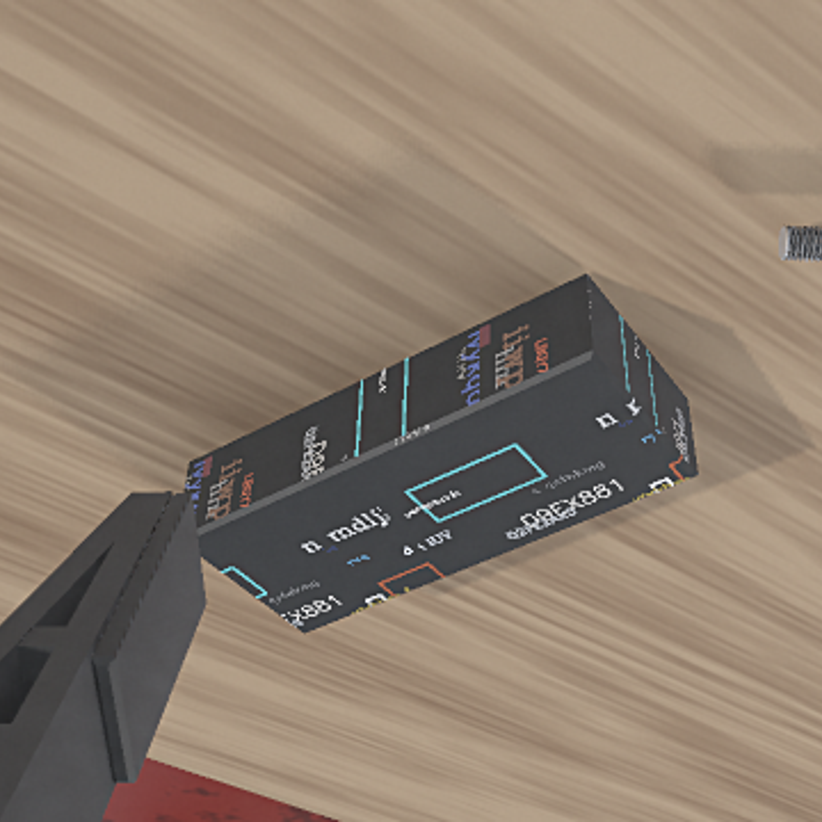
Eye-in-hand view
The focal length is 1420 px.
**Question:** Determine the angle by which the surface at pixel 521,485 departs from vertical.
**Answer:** 90 deg

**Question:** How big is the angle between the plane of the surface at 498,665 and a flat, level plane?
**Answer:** 0 deg

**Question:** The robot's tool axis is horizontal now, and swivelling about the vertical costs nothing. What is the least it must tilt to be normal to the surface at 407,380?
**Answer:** 0 deg

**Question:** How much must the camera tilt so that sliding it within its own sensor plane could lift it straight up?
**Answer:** 43 deg

